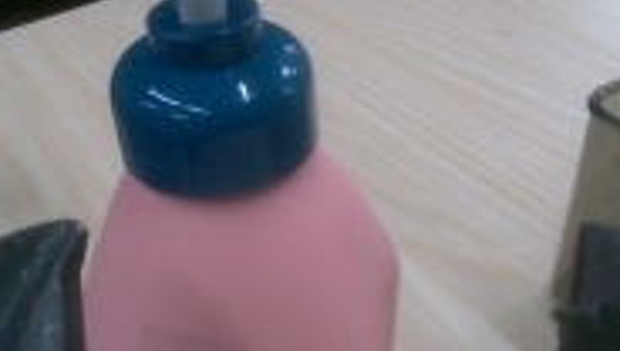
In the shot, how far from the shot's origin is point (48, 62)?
402 millimetres

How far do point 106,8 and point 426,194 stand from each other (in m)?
0.255

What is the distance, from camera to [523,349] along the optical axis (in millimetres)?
240

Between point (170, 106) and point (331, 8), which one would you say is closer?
point (170, 106)

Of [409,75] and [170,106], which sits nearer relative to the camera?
[170,106]

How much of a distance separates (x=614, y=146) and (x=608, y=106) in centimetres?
1.9

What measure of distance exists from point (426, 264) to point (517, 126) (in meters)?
0.099

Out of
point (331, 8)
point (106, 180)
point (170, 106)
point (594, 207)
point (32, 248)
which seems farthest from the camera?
point (331, 8)

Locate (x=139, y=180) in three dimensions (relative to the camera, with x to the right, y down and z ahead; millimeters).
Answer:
(-31, 1, 133)

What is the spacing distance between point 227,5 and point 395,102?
0.771 ft

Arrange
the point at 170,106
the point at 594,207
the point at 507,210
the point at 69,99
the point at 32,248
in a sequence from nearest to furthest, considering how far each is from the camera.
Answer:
the point at 32,248 < the point at 170,106 < the point at 594,207 < the point at 507,210 < the point at 69,99

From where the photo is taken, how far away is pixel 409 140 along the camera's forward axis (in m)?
0.332

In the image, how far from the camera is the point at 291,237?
0.442 ft

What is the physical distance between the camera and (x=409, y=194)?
0.303 m

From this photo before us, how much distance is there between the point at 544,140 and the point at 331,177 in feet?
0.685

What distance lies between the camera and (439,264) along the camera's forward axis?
0.888 ft

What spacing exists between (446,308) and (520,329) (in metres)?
0.025

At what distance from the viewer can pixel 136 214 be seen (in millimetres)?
136

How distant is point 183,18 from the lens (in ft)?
0.403

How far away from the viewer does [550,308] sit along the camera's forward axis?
0.253 meters

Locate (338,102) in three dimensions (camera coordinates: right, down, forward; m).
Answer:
(0.013, -0.034, 0.357)

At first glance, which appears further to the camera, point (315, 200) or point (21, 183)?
point (21, 183)

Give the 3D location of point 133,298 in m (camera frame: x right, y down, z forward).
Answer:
(-0.034, 0.024, 0.138)
